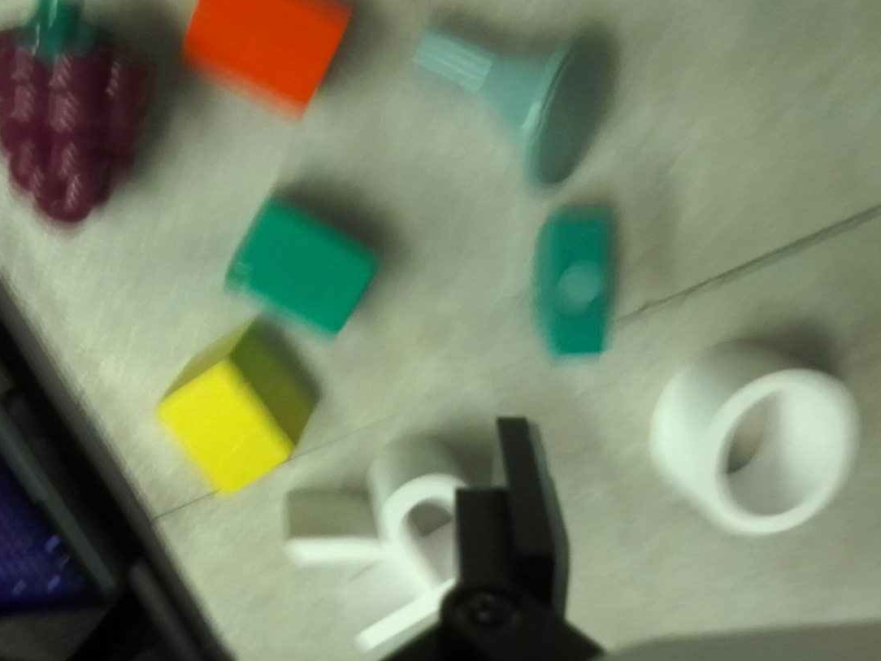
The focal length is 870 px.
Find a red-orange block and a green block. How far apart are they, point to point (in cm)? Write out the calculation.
Red-orange block: pixel (265, 30), depth ≈ 25.5 cm
Green block: pixel (303, 267), depth ≈ 28.1 cm
Difference across the image ≈ 6.5 cm
Depth difference = 28.1 − 25.5 = 2.6 cm
Straight-line distance = √(difference across the image² + depth difference²) = √(6.5² + 2.6²) = 7.0 cm
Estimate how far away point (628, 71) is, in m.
0.31
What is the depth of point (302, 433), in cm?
33.3
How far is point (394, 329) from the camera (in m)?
0.33
